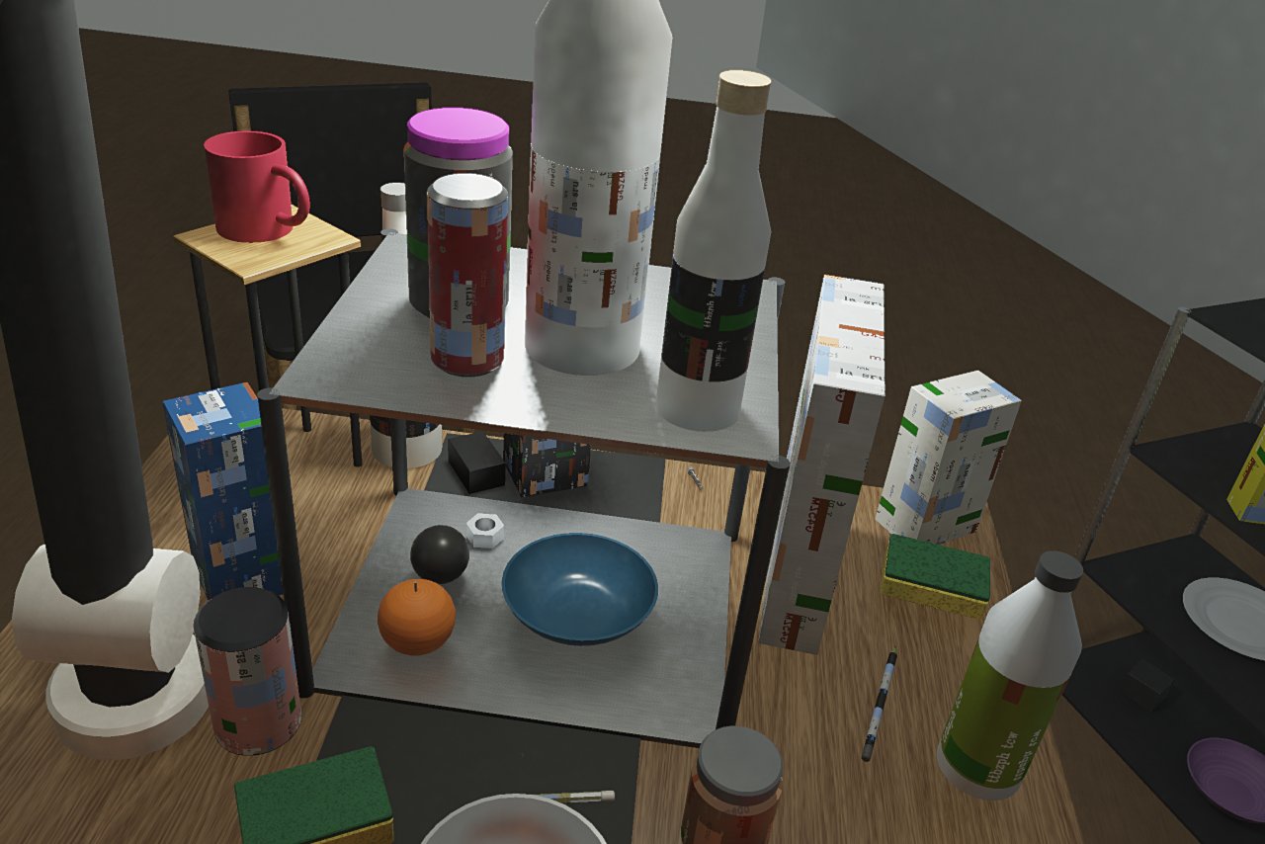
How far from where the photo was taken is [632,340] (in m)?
0.778

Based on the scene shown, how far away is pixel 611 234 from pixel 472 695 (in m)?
0.410

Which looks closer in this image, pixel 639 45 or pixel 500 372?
pixel 639 45

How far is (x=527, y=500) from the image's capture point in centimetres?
111.2

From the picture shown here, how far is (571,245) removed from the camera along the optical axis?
28.22 inches

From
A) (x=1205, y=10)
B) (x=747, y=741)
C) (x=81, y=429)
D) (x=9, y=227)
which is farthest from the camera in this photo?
(x=1205, y=10)

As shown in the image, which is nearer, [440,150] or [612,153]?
[612,153]

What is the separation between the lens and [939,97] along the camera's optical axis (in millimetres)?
4502

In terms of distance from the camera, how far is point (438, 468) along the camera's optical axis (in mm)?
1144

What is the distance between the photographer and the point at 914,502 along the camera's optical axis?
3.533 feet

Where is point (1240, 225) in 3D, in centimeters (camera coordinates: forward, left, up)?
(330.8, -189.5, 61.1)

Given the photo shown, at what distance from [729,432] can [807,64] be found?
5.056 metres

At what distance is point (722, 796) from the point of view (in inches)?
28.56

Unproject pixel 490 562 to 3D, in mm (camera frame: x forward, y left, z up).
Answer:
(1021, 136, -135)

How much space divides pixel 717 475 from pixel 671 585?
0.200 metres

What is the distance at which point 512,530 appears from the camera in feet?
3.489

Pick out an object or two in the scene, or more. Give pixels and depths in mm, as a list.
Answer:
- can [467,273]: 707 mm

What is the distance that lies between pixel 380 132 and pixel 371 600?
64.20 inches
